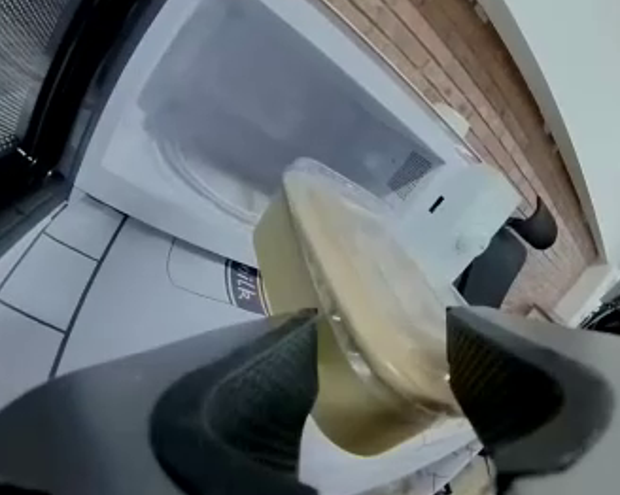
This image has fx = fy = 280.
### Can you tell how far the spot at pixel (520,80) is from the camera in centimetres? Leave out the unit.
68.2

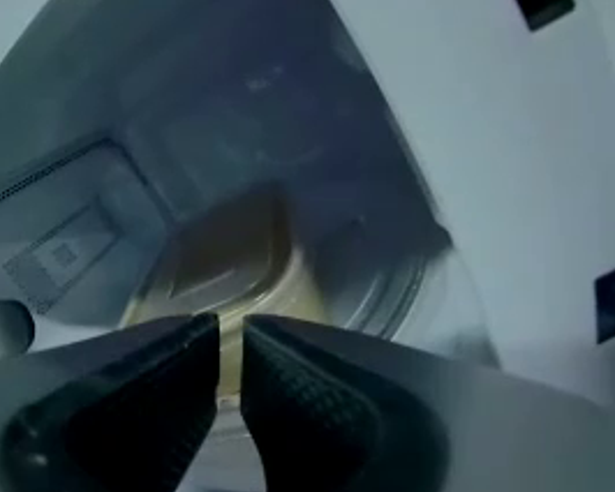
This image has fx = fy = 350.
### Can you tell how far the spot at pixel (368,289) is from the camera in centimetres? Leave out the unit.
20.2

